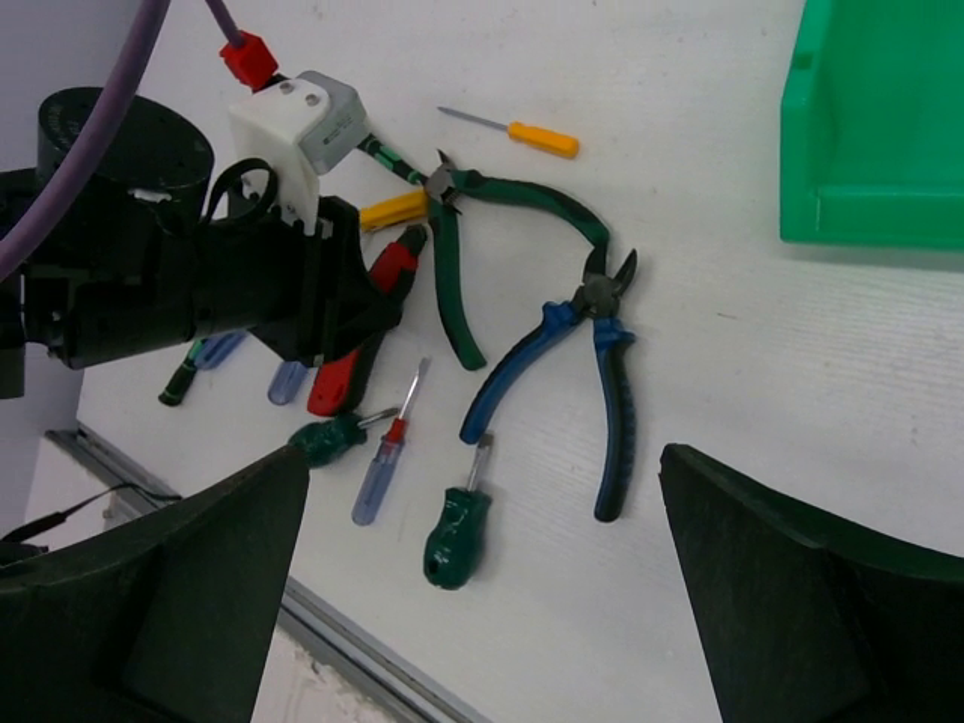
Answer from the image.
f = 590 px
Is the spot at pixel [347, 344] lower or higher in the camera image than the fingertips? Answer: higher
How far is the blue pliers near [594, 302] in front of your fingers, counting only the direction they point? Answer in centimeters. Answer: 16.1
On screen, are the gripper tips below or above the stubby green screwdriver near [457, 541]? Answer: above
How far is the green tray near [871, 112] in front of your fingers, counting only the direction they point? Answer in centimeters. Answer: 18.3
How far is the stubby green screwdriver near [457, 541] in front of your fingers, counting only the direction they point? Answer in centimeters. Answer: 7.6
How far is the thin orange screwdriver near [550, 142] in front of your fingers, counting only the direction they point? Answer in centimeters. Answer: 25.7
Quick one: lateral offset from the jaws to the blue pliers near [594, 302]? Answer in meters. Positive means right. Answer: 0.061
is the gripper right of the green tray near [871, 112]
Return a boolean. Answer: false
